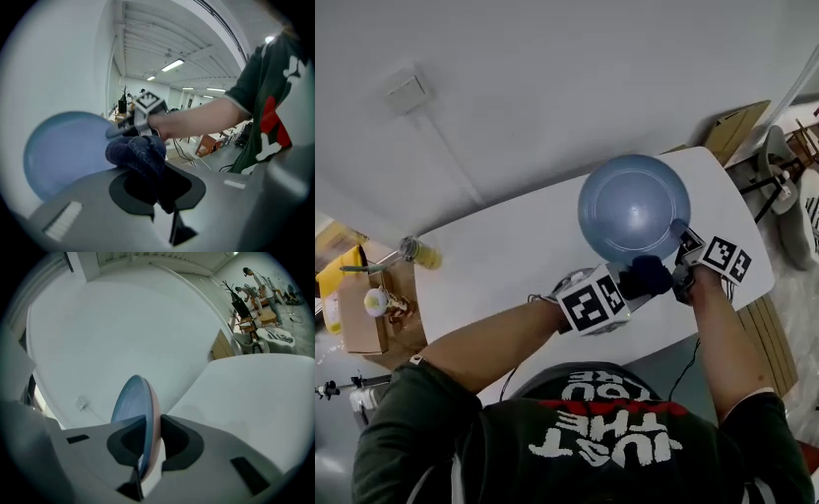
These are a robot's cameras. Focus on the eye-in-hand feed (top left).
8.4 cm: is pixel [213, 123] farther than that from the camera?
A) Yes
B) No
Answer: A
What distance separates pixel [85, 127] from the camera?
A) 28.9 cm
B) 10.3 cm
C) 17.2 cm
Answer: C
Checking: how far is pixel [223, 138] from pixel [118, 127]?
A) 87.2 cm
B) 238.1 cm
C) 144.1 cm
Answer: B
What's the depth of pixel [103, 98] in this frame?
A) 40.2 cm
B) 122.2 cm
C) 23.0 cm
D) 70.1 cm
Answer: B
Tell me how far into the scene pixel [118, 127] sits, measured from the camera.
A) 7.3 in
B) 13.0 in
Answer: A
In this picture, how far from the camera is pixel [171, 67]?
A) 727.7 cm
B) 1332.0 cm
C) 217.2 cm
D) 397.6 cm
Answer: C
